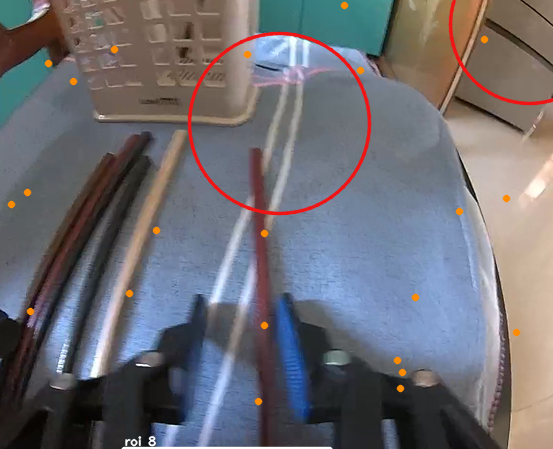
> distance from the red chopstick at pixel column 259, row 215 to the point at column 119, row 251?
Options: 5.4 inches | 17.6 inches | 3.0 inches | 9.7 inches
3.0 inches
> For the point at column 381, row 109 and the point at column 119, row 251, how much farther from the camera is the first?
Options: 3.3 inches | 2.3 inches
2.3 inches
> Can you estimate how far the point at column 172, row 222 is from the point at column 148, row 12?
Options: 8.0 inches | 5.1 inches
5.1 inches
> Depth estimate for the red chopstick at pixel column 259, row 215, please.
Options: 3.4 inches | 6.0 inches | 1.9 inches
6.0 inches
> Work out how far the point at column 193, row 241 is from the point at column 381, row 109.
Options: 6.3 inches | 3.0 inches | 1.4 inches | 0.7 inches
6.3 inches
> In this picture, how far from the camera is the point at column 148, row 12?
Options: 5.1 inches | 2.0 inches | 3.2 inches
5.1 inches
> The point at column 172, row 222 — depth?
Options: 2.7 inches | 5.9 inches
5.9 inches
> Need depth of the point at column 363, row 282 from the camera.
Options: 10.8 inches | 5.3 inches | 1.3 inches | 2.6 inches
5.3 inches
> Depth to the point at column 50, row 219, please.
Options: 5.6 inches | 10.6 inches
5.6 inches
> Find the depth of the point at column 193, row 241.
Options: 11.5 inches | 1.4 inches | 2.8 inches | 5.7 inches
5.7 inches
